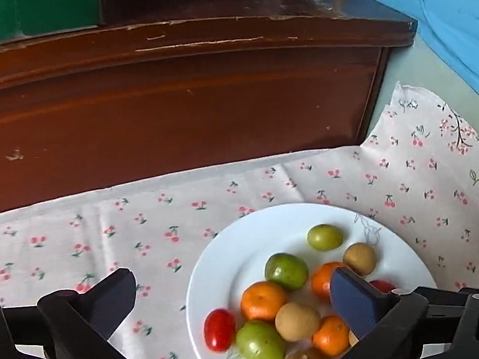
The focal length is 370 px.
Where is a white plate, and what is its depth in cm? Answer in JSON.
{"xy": [232, 263], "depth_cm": 28.9}
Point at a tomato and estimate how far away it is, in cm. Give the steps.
Location: (221, 323)
Edges: (203, 330), (235, 330)
Span in pixels = 235 - 203 = 32 px
Physical span ≈ 2.1 cm
Depth = focal length * physical span / span in pixels = 370 * 2.1 / 32 = 24.3 cm
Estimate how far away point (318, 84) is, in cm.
35.7
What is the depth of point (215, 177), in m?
0.372
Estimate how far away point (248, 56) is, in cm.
30.1
